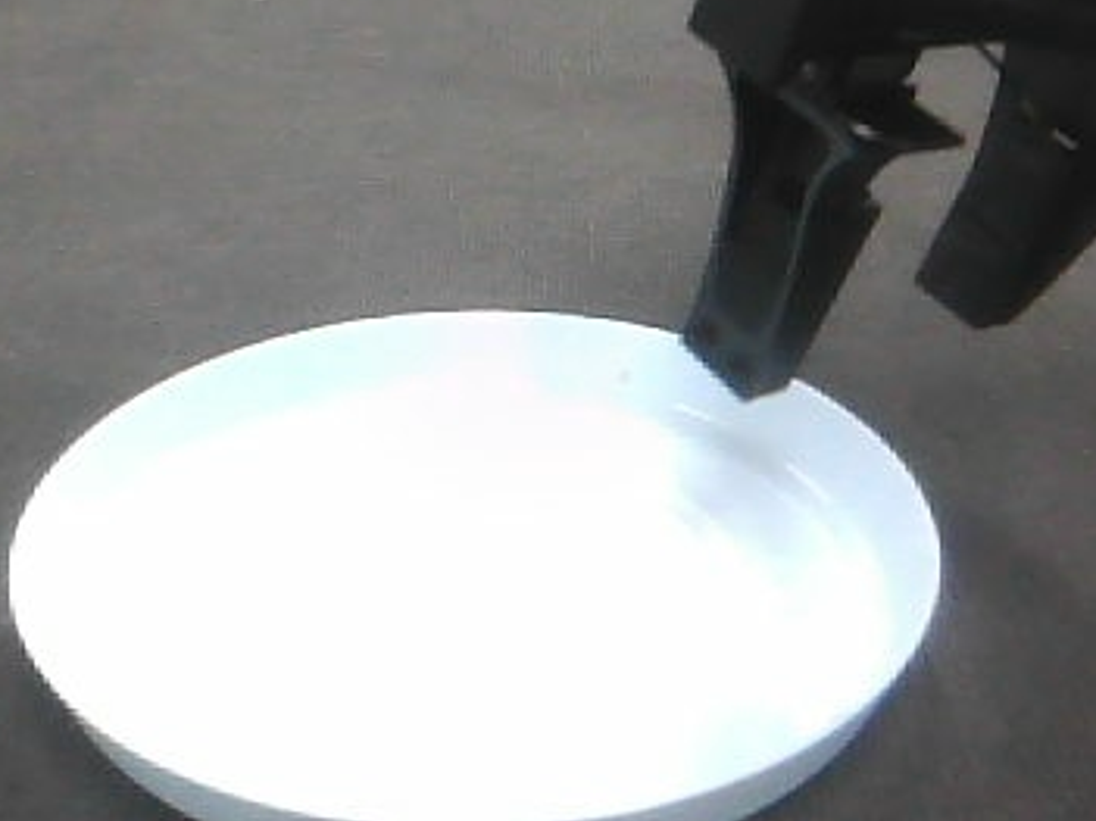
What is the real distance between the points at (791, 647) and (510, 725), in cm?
6.0
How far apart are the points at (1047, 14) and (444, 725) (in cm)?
19.3
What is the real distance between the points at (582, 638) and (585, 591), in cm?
1.7
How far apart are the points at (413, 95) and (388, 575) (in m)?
0.370
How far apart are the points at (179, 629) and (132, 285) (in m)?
0.184
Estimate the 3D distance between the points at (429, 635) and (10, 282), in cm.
23.4
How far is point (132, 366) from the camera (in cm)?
42.3
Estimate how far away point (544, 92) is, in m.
0.661
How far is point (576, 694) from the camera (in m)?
0.285
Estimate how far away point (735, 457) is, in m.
0.368
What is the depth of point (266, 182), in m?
0.560
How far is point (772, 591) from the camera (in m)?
0.317
